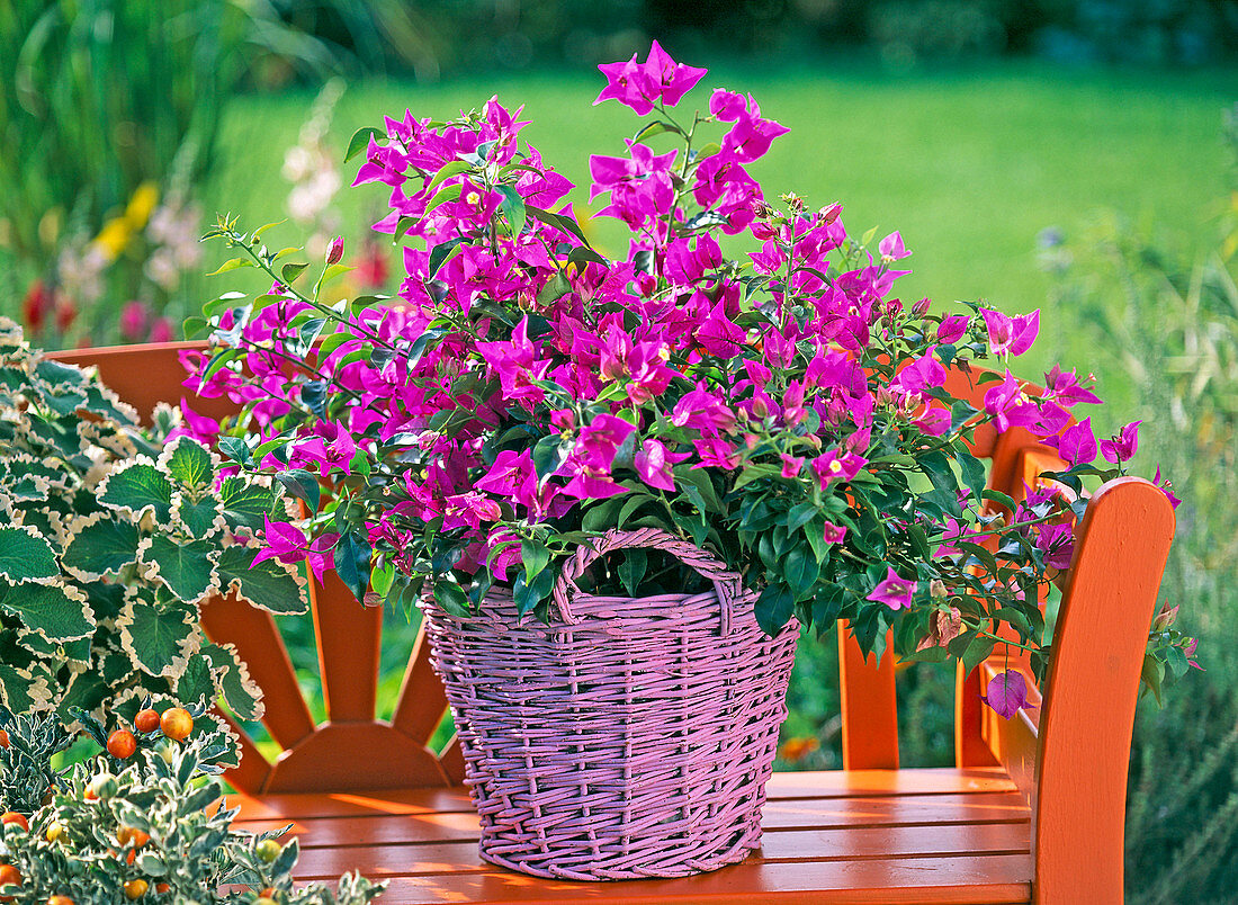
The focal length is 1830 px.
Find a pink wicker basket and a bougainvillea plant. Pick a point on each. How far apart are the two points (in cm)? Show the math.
Pink wicker basket: pixel (616, 723), depth ≈ 155.8 cm
Bougainvillea plant: pixel (652, 393), depth ≈ 140.4 cm
Gap across the image ≈ 27.8 cm
Depth gap = 155.8 - 140.4 = 15.4 cm
Total distance = √(gap across the image² + depth gap²) = √(27.8² + 15.4²) = 31.8 cm
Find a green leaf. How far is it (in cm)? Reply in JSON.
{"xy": [261, 581], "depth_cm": 174.6}
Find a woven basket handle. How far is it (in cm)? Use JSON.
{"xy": [652, 543], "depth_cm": 149.9}
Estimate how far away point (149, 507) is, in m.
1.712
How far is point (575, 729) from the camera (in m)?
1.563
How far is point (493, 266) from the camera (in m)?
1.499
